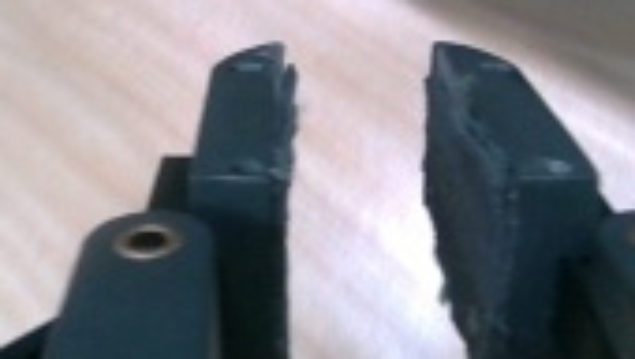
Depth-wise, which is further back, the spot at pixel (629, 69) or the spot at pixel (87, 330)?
the spot at pixel (629, 69)
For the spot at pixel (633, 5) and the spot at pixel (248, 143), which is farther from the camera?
the spot at pixel (633, 5)
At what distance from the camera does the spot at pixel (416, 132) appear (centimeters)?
approx. 17 centimeters
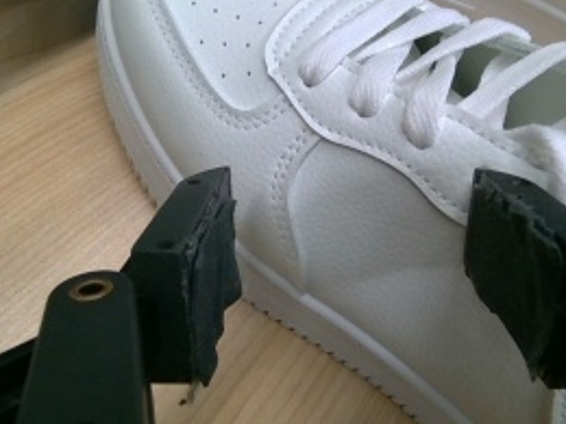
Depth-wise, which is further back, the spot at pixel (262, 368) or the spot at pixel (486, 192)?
the spot at pixel (262, 368)
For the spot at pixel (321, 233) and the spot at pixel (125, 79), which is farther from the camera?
the spot at pixel (125, 79)
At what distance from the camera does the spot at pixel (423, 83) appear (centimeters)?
approx. 11 centimeters
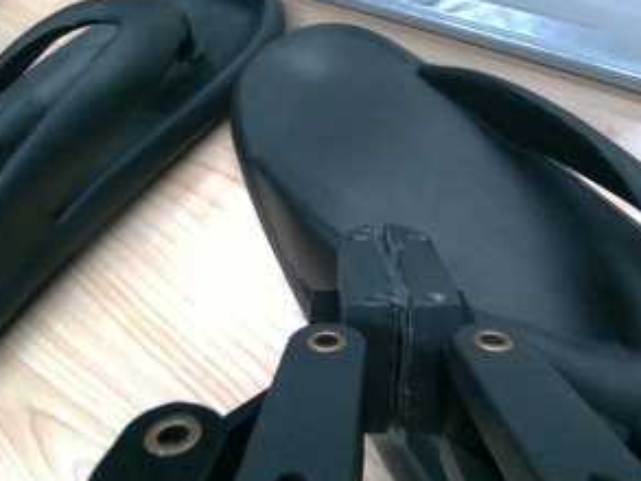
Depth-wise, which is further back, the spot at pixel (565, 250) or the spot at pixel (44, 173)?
the spot at pixel (44, 173)
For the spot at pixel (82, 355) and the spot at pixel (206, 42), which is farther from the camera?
the spot at pixel (206, 42)
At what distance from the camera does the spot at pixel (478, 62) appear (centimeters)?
approx. 23 centimeters
